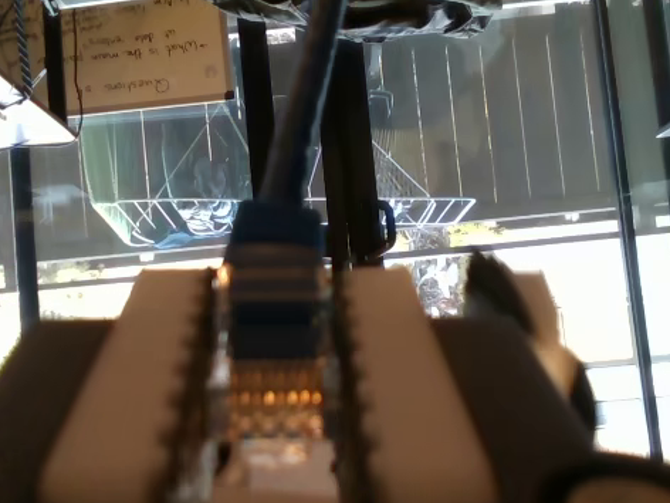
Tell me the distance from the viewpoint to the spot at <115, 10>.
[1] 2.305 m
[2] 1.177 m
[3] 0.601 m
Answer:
[1]
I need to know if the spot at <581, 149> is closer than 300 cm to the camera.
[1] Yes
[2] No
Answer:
[1]
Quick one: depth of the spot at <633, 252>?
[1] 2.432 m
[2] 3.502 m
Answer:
[1]
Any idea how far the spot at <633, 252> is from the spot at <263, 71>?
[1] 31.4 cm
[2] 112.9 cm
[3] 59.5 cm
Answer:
[2]
